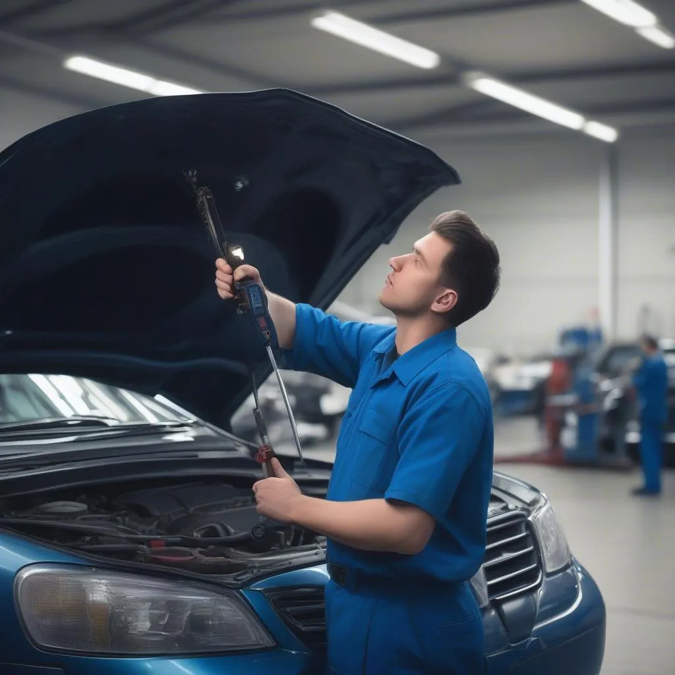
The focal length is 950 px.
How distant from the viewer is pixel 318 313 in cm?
239

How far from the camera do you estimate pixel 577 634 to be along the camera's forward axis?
2.40m

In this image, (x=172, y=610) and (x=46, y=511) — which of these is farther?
(x=46, y=511)

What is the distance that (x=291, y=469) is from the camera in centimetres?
300

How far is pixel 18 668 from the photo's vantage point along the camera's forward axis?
1822 millimetres

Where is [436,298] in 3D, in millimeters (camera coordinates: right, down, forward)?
(204, -80, 1967)

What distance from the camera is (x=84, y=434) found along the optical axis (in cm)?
281

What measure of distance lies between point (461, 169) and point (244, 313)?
16.0m

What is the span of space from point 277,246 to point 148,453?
0.71 meters

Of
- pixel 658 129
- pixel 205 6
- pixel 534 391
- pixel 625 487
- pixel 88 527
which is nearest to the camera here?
pixel 88 527

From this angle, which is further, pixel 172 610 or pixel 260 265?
pixel 260 265

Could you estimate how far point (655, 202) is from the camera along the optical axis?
637 inches

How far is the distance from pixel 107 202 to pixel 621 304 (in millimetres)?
15037

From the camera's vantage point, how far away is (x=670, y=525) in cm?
686

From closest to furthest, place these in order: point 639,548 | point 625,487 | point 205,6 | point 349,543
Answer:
point 349,543
point 639,548
point 625,487
point 205,6

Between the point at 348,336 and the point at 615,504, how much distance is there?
5.95 meters

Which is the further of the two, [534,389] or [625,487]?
[534,389]

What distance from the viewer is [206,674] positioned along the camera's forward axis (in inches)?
71.6

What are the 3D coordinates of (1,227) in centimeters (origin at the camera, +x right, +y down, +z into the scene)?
(-75, -25, 213)

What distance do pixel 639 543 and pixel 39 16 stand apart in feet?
29.4

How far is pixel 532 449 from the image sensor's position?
36.1 ft

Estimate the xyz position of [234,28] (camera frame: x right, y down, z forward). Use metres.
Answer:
(-1.25, -3.78, 11.63)

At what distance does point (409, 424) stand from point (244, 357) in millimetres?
1162
